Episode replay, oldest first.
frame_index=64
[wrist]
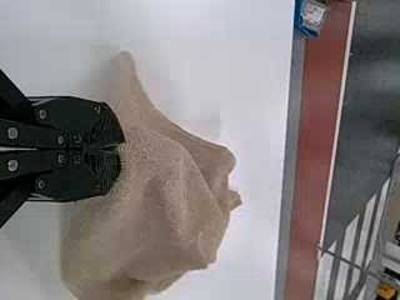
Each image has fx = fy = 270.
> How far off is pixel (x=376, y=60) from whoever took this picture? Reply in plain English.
Approximately 3.40m.
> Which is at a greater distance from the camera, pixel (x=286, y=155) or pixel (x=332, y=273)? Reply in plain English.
That would be pixel (x=332, y=273).
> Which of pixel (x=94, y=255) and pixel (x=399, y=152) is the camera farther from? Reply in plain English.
I'd go with pixel (x=399, y=152).
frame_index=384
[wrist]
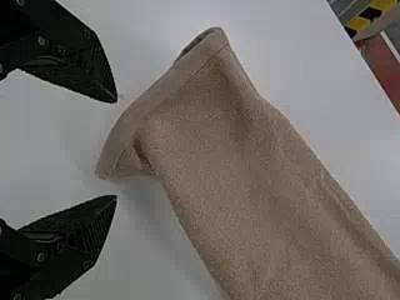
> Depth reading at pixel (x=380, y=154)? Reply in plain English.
Somewhere near 0.41m.
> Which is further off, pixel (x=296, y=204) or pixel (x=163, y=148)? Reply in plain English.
Pixel (x=296, y=204) is deeper.
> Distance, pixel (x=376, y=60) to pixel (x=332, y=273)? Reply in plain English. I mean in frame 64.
About 3.25m apart.
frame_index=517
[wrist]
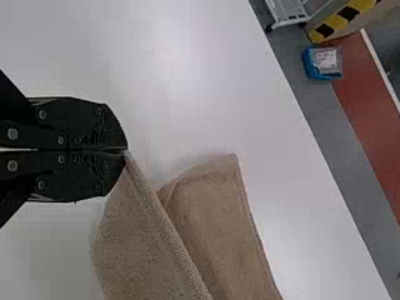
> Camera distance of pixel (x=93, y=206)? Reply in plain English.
About 0.27m from the camera.
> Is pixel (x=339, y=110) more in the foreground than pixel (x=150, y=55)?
no
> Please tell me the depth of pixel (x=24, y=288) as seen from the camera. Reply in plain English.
It's 0.23m away.
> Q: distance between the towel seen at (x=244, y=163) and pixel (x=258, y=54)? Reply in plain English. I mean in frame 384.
It comes to 0.17m.
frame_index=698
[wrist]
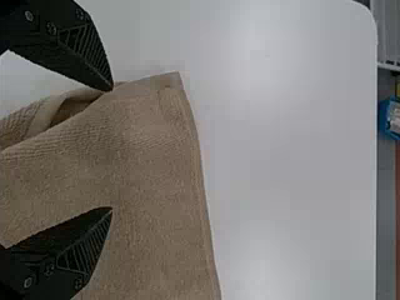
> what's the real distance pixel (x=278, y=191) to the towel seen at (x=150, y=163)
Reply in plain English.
Somewhere around 0.16m.
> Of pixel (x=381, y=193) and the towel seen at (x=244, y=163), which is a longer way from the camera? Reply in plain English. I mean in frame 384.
Pixel (x=381, y=193) is the farther one.
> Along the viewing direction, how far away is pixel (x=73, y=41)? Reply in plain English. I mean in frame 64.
Somewhere near 0.29m.
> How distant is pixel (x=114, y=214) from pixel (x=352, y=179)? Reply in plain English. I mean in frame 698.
Around 0.33m.
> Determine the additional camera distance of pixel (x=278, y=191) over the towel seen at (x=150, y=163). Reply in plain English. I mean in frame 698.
Pixel (x=278, y=191) is 0.08m farther back.
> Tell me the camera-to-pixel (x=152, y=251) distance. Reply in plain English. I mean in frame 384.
I'd say 0.24m.
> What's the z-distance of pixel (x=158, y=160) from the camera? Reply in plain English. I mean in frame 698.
It's about 0.25m away.
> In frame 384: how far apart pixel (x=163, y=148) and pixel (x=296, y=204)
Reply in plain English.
That's roughly 0.16m.
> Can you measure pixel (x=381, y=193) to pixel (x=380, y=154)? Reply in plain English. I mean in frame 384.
They're about 0.07m apart.
